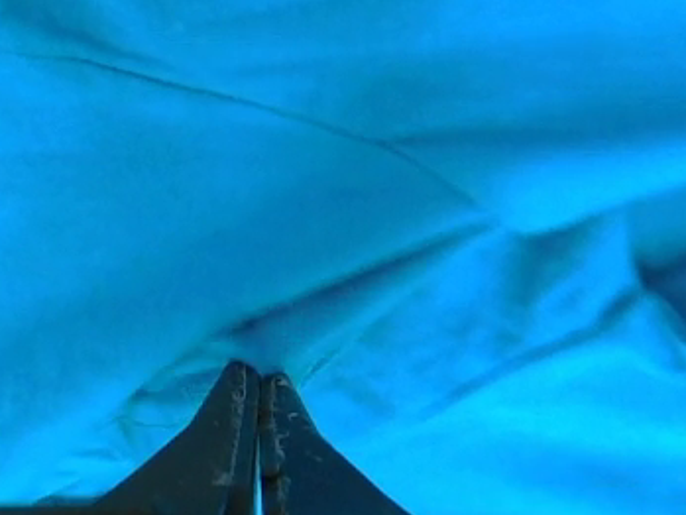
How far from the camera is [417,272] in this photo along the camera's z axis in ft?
0.513

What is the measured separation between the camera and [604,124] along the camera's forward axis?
136 mm

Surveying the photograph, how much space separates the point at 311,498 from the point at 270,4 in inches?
3.38

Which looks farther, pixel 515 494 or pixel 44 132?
pixel 515 494

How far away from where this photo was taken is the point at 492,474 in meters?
0.183

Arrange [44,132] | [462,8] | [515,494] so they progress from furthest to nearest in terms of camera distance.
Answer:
[515,494] > [44,132] > [462,8]

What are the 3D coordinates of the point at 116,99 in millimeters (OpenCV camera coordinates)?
(-44, -31, 147)

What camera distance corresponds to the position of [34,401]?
0.188m

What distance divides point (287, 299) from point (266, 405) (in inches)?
1.94

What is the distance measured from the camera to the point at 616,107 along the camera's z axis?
0.442ft

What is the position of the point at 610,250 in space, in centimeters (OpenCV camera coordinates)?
(4.9, -0.1, 14.5)

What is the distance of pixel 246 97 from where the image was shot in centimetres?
14.5

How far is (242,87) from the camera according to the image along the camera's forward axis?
0.469 ft

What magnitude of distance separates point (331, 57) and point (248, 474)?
77 mm

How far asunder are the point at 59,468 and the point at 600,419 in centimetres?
13.9

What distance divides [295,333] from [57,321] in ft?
0.193

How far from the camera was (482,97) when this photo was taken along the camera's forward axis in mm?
138

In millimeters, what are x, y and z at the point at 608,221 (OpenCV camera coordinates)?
(48, -6, 144)

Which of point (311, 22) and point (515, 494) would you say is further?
point (515, 494)

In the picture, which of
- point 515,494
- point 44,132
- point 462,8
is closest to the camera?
point 462,8

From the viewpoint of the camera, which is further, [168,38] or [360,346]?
[360,346]

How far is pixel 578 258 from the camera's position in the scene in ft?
0.482
